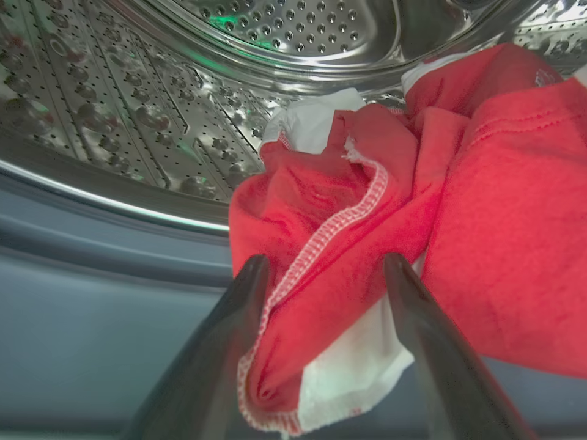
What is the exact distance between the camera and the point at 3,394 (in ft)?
0.315

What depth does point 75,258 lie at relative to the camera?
13.1 centimetres

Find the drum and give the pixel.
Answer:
[118,104]

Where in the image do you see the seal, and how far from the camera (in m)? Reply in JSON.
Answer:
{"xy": [56, 305], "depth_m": 0.119}

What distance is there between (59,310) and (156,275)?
1.45 inches

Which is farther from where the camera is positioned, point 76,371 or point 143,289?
point 143,289

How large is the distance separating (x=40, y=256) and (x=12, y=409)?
0.177 feet

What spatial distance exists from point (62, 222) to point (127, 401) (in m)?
0.080

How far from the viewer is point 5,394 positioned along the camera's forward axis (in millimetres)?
96

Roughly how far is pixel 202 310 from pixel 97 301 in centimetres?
4.1

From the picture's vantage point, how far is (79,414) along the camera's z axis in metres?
0.103

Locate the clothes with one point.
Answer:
[546,244]

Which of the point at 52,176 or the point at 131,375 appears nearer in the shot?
the point at 131,375

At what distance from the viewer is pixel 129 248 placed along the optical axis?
14.6 centimetres

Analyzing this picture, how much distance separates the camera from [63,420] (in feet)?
0.329

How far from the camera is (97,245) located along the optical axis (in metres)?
0.139

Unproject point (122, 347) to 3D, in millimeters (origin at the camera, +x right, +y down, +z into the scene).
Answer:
(-65, 49, 120)

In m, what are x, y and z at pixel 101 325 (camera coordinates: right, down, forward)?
(-0.074, 0.041, 0.122)

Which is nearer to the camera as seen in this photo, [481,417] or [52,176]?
[481,417]

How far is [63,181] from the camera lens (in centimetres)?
14.9
